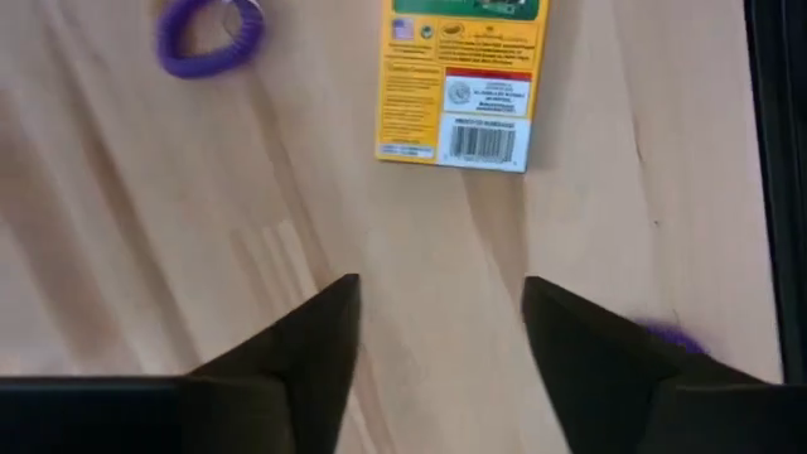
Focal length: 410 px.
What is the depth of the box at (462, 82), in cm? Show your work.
Physical size: about 7.1 cm
Edge pixels: (380, 79), (537, 86)
Size in pixels = sqrt((537 - 380)^2 + (86 - 79)^2) = 157 px
Depth = focal length * physical size / size in pixels = 410 * 7.1 / 157 = 18.5 cm
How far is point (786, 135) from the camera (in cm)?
18.3
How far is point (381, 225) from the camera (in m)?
0.216
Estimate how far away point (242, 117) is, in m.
0.210
